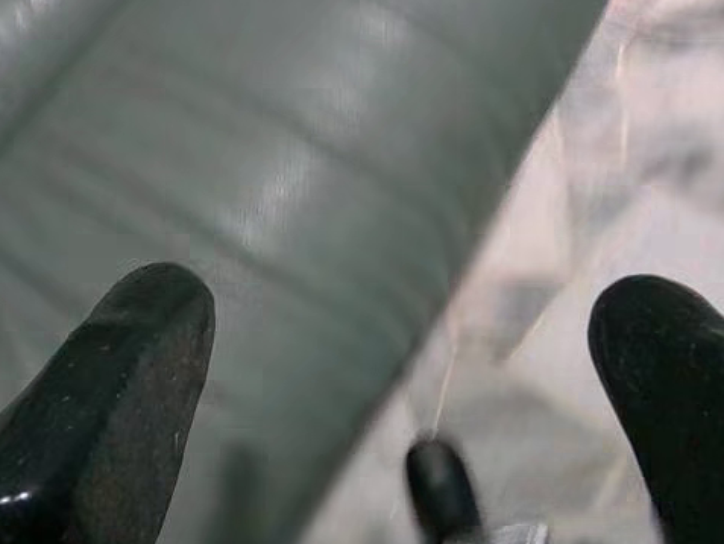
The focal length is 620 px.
Tell me which of the spot at (155, 84) and the spot at (705, 101) is more distant from the lens.
The spot at (705, 101)
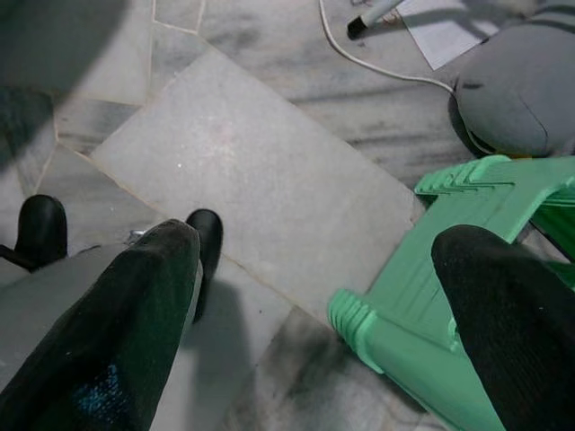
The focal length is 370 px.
Tell me which of the spot at (563, 115) and the spot at (351, 409) is more distant from the lens.
The spot at (351, 409)
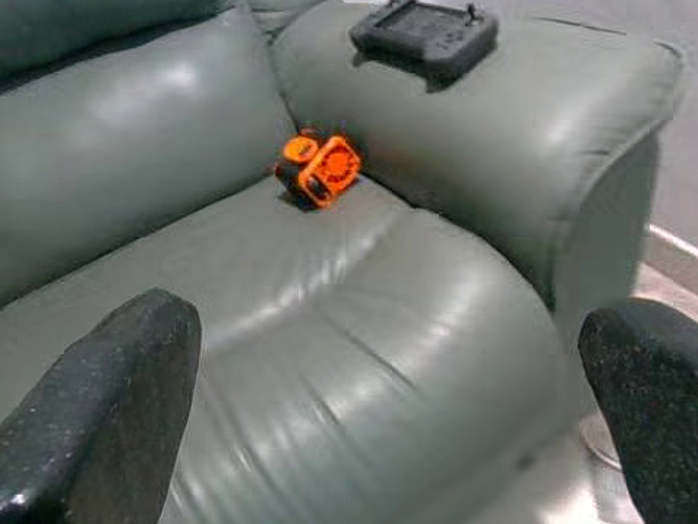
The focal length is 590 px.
Tell me which of the spot at (359, 110) and the spot at (474, 66) is more distant from the lens.
The spot at (359, 110)
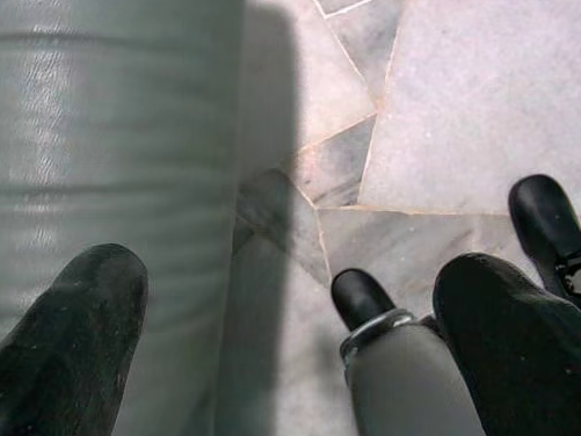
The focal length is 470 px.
Tell me which of the spot at (505, 175) and the spot at (135, 229) is more distant from the lens.
The spot at (505, 175)
